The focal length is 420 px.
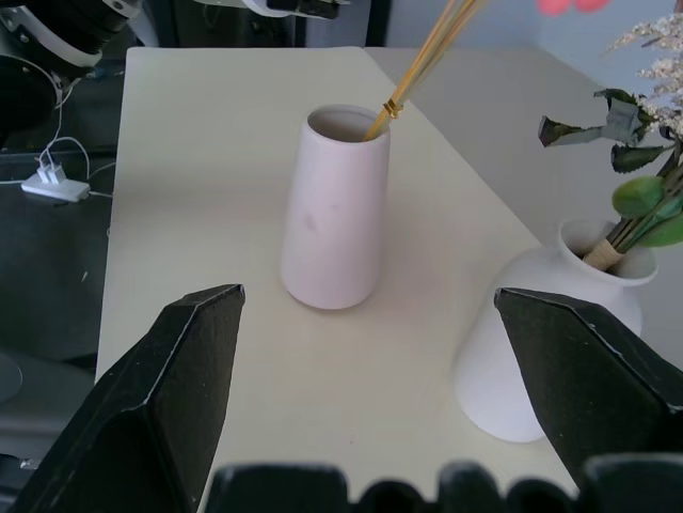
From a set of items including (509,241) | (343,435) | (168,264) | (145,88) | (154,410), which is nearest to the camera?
(154,410)

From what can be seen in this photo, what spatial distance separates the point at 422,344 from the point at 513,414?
3.27 inches

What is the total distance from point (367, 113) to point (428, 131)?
31.7 cm

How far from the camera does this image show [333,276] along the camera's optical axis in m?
0.300

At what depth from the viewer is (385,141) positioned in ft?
0.844

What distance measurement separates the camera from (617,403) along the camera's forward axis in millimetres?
65

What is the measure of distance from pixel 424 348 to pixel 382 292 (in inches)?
2.30

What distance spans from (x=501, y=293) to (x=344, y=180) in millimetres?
166

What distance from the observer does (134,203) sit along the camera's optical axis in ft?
1.293

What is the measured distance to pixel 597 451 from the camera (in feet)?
0.229

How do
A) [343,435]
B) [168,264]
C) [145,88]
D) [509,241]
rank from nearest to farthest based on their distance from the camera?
[343,435]
[168,264]
[509,241]
[145,88]

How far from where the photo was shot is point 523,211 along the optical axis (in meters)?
0.461

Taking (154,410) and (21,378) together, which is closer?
(154,410)

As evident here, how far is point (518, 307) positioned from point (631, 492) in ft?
0.158

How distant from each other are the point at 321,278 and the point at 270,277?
0.061 m

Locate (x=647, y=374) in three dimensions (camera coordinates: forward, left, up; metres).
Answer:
(0.062, -0.046, -0.018)

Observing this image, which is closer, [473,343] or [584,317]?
[584,317]

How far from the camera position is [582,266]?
0.191 metres

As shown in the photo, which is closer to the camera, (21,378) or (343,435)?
(343,435)

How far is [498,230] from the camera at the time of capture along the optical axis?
432 mm

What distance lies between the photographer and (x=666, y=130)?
0.174 m

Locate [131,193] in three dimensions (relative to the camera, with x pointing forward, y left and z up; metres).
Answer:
(0.405, 0.197, 0.060)

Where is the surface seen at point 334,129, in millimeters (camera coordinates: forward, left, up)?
(284, 1, 85)
